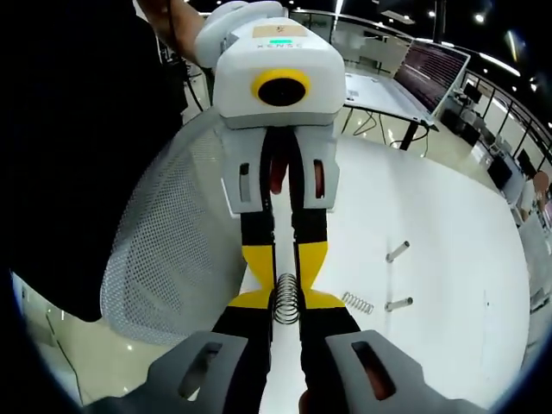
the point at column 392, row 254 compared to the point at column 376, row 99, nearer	The point at column 392, row 254.
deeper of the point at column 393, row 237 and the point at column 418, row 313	The point at column 393, row 237.
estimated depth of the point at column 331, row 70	6.3cm.
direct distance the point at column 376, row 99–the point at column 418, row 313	49.0cm.
